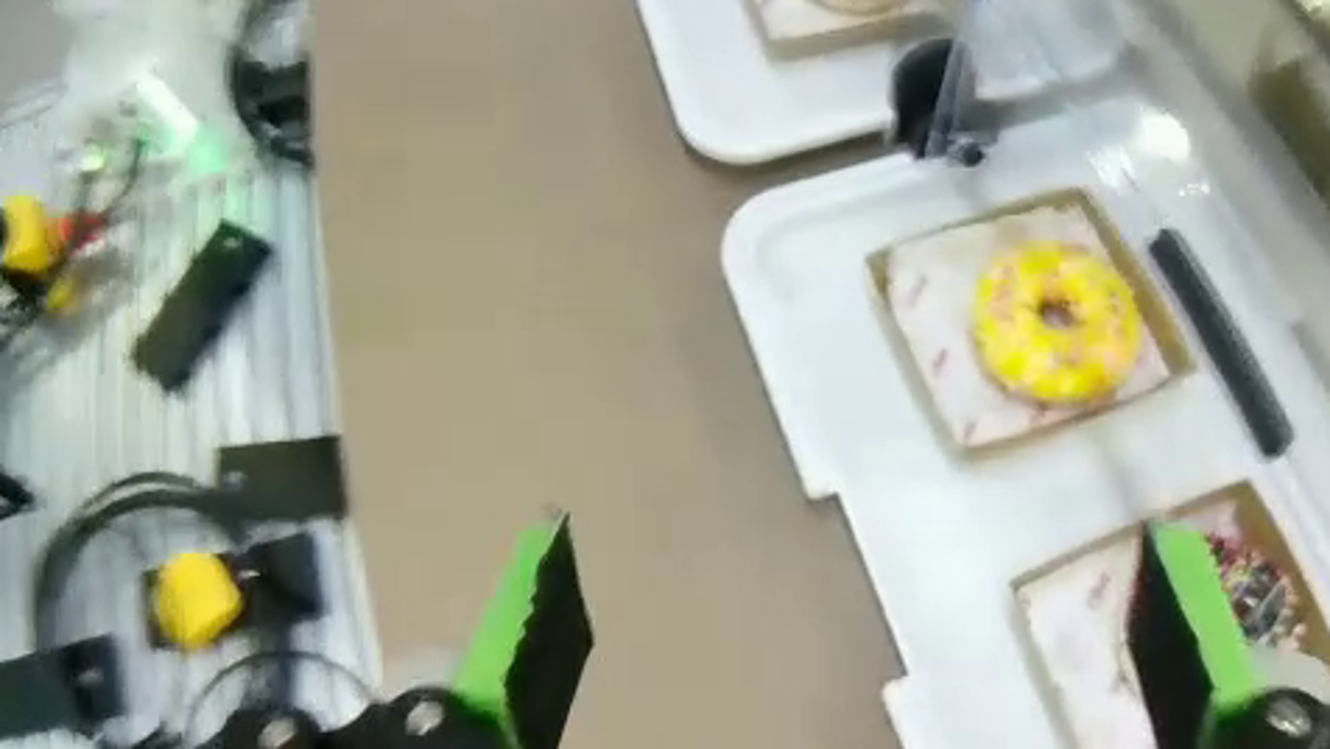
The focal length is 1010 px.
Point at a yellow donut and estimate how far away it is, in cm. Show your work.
Pixel: (1060, 325)
Edges: (973, 324), (1141, 324)
Apparent size = 1141 - 973 = 168 px
Physical size: about 9.3 cm
Distance = focal length * physical size / apparent size = 1010 * 9.3 / 168 = 55.9 cm
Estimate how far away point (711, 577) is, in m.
0.495
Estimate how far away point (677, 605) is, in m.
0.487
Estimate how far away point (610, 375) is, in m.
0.553
